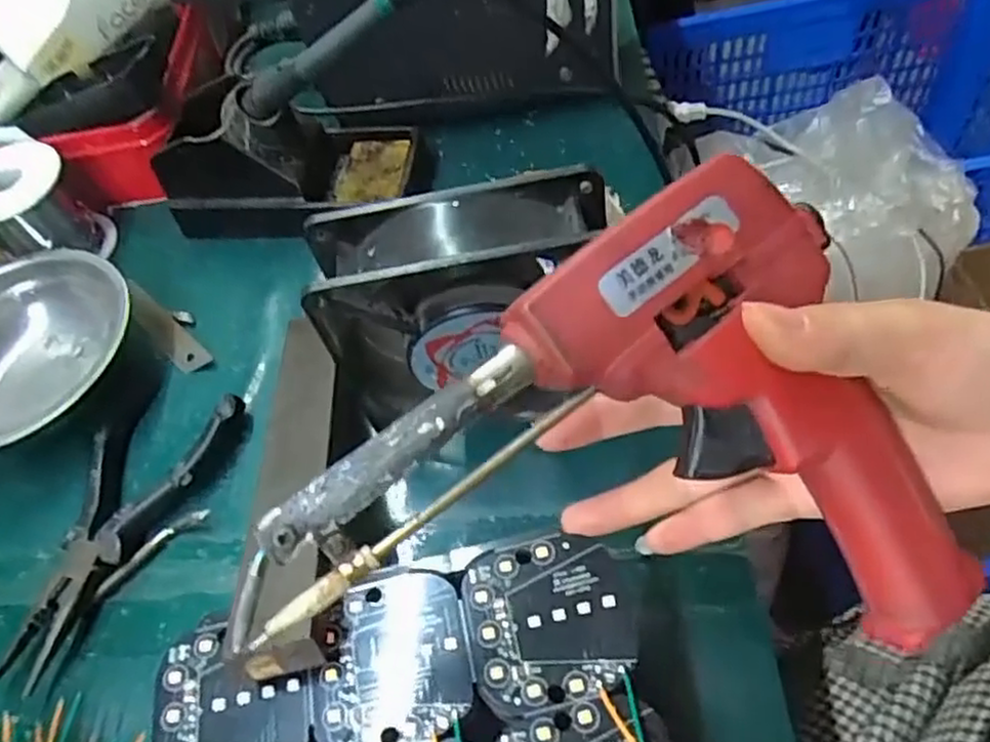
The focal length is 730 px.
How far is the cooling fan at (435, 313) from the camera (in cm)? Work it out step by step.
Edges: (321, 338), (601, 176)
Physical size ≈ 13.8 cm
Size in pixels = √((601 - 321)² + (338 - 176)²) = 323 px
Distance from the camera = focal length · physical size / size in pixels = 730 · 13.8 / 323 = 31.2 cm
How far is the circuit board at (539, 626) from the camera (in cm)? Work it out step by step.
Edges: (549, 535), (549, 711)
Physical size ≈ 5.9 cm
Size in pixels = 711 - 535 = 176 px
Distance from the camera = focal length · physical size / size in pixels = 730 · 5.9 / 176 = 24.5 cm
